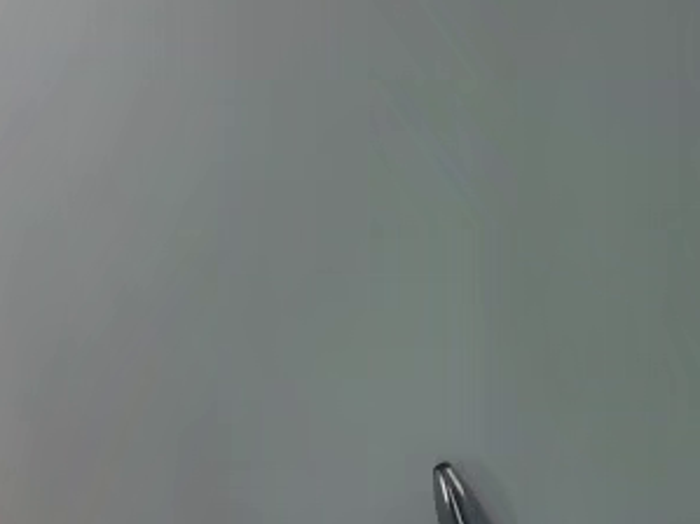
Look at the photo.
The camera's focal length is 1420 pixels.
**Question:** Given 20 inches, is the spot at pixel [261, 361] nearer the camera than that? (yes/no)
**Answer:** yes

**Question:** Along the viewing direction, how far away is the spot at pixel [593, 272] (inches)? Digits only.
**Answer:** 10.4

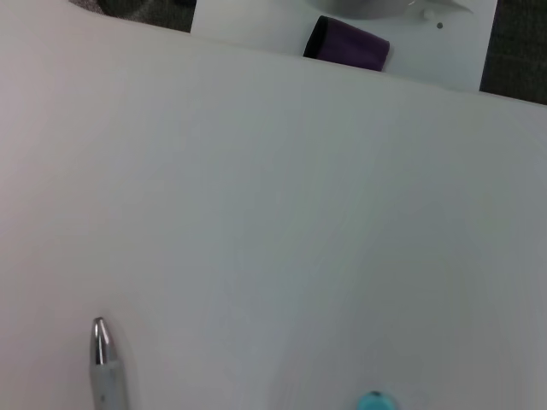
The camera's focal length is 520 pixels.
**Question:** Given 20 inches, is the spot at pixel [493, 284] nearer the camera than that? (yes/no)
**Answer:** yes

**Question:** Along the viewing direction, how far away is the spot at pixel [223, 20] (inches)? Digits only.
**Answer:** 29.4

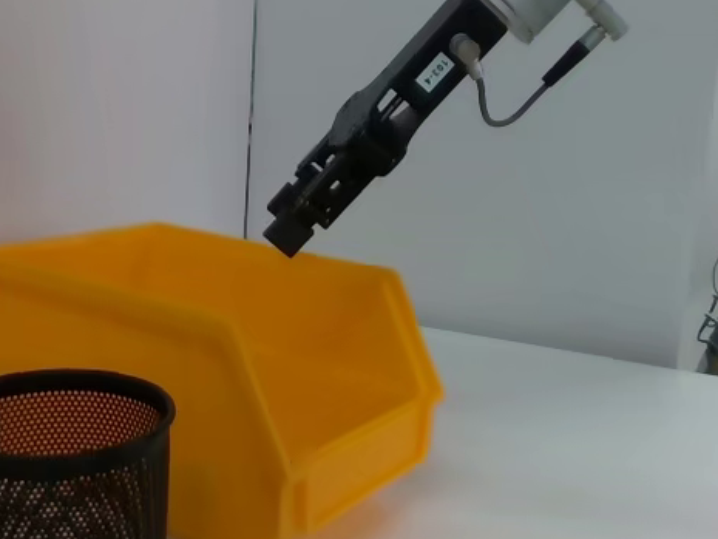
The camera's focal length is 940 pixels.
**Question:** Given 10 inches, is the spot at pixel [11, 283] nearer the camera than that? (yes/no)
**Answer:** no

**Question:** Along the viewing direction, how far away is the spot at pixel [351, 374] (inches)? Digits only.
**Answer:** 20.2

